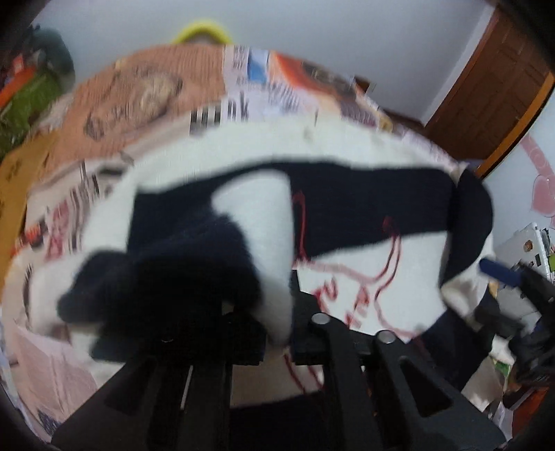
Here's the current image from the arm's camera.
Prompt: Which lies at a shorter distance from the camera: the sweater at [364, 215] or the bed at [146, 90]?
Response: sweater

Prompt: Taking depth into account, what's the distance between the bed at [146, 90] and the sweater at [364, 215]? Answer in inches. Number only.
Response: 17.9

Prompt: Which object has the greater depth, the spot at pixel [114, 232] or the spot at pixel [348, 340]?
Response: spot at pixel [114, 232]

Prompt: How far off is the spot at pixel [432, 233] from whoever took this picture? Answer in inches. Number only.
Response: 7.7

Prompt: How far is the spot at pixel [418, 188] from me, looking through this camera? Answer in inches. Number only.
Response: 8.5

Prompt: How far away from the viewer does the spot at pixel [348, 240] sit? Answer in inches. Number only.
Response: 6.9

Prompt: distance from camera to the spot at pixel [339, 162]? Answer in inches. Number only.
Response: 8.4

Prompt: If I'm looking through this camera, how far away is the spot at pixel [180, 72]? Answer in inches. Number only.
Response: 13.3

